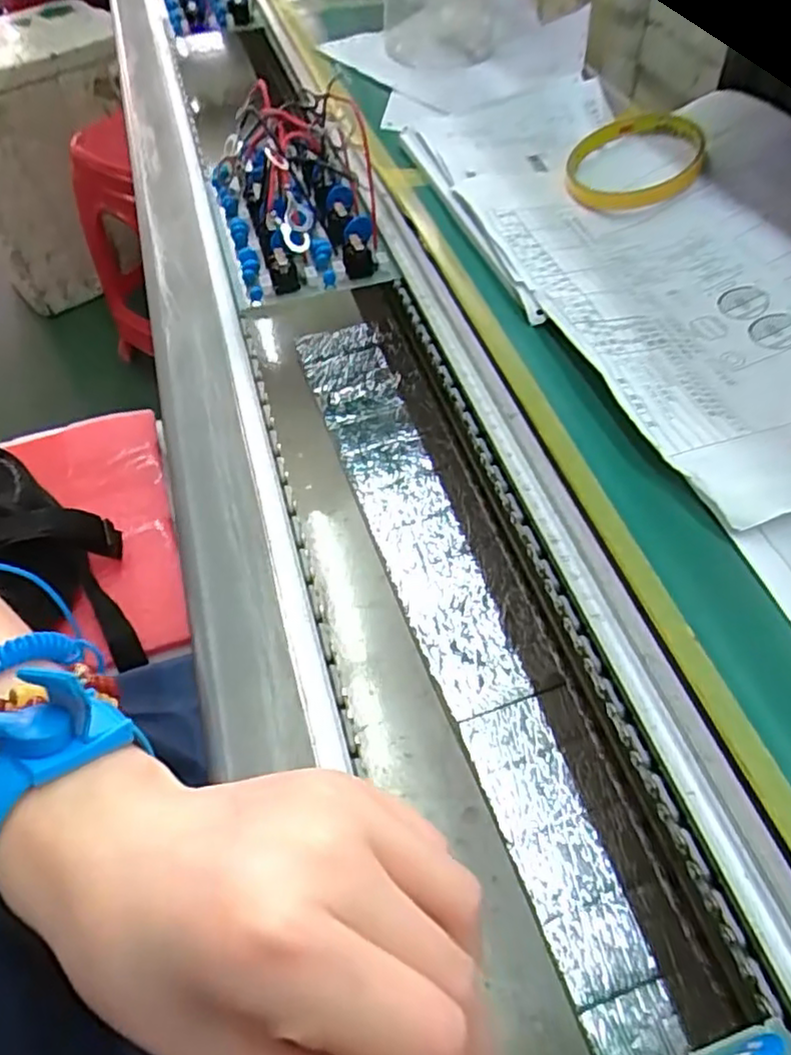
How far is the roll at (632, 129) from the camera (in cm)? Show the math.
Edges: (565, 162), (705, 162)
Actual size ~ 8.9 cm
Apparent size = 705 - 565 = 140 px
Focal length ~ 650 px
Distance from the camera = focal length * actual size / apparent size = 650 * 8.9 / 140 = 41.3 cm
